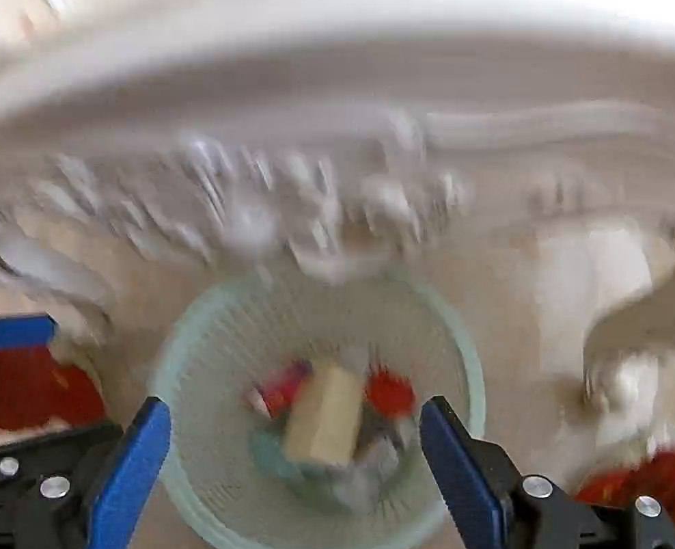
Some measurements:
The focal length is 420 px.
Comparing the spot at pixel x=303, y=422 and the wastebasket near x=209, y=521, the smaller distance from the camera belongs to the wastebasket near x=209, y=521.
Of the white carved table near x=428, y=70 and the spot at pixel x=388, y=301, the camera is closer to the white carved table near x=428, y=70.
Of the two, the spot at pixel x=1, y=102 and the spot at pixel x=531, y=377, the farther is the spot at pixel x=531, y=377.
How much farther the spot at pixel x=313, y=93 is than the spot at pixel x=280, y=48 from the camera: 4.6 cm.
